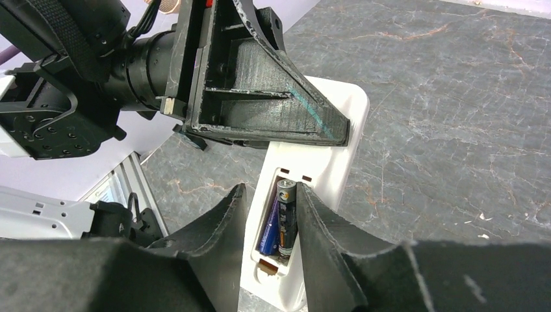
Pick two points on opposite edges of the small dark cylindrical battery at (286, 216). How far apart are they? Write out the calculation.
Real size ≈ 4.3 cm
Endpoints: (286, 179), (288, 258)
Size in pixels = √((288 − 286)² + (258 − 179)²) = 79 px
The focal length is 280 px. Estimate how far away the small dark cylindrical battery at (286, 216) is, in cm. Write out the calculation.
Depth = focal length × real size ÷ size in pixels = 280 × 4.3 ÷ 79 = 15.2 cm
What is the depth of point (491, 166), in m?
0.364
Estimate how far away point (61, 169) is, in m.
0.658
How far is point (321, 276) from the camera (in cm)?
7.5
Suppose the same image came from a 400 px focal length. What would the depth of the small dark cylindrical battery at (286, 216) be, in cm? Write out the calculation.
Depth = focal length × real size ÷ size in pixels = 400 × 4.3 ÷ 79 = 21.8 cm
